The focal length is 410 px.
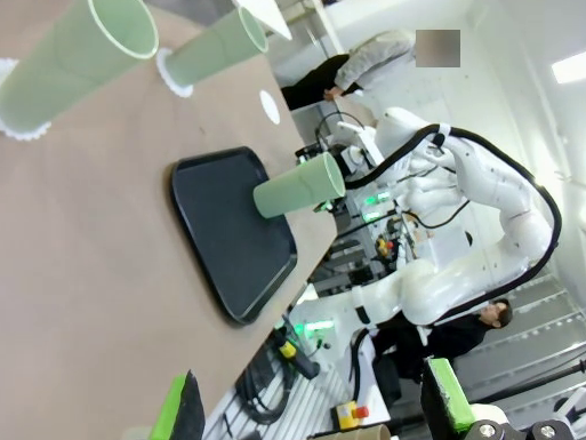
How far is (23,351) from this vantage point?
0.931 ft

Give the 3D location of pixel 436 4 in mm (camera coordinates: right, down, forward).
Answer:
(1524, -2287, 3833)

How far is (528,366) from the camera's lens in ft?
11.518

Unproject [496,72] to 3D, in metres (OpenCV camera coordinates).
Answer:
(2.602, -1.895, 4.688)

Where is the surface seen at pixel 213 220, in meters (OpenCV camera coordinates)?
(-0.123, 0.000, 0.634)

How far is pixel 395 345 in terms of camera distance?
2.880 meters

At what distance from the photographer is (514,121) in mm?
4698

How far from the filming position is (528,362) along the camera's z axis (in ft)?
11.624

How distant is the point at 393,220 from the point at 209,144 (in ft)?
7.113

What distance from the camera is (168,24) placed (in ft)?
2.319

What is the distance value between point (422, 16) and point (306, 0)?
1360mm

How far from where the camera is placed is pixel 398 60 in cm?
248.7

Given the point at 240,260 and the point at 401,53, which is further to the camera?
the point at 401,53

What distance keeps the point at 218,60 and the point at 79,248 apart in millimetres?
390

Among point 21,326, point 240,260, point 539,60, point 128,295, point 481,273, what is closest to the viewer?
point 21,326

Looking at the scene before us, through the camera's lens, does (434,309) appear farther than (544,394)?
No

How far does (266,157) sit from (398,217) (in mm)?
2007

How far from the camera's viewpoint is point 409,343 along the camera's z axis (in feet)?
9.288

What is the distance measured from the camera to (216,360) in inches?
20.56

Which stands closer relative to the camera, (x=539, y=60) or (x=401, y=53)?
(x=401, y=53)

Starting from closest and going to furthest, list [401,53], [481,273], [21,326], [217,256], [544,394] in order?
[21,326] → [217,256] → [481,273] → [401,53] → [544,394]

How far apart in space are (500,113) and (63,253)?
17.927ft

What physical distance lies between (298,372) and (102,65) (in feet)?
2.966
